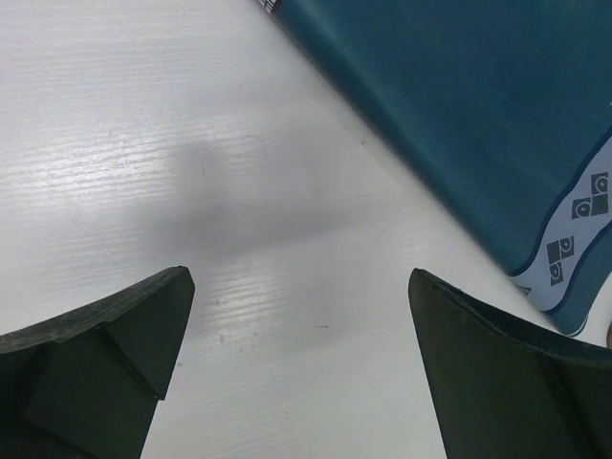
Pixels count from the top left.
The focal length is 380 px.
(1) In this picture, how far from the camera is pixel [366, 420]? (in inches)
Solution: Approximately 10.5 in
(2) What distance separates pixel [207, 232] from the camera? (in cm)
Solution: Approximately 21.4 cm
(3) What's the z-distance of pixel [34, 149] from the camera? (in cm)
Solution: Approximately 18.4 cm
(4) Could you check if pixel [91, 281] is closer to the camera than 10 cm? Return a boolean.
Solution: False
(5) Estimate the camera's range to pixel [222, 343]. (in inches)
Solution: Approximately 9.0 in
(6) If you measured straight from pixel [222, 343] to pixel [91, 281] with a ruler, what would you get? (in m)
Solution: Approximately 0.081 m
